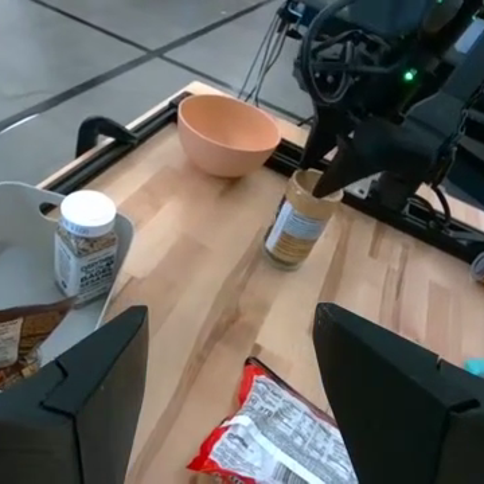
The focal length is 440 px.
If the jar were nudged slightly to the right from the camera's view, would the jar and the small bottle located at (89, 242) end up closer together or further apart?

further apart

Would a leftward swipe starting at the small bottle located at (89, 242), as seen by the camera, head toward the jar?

no

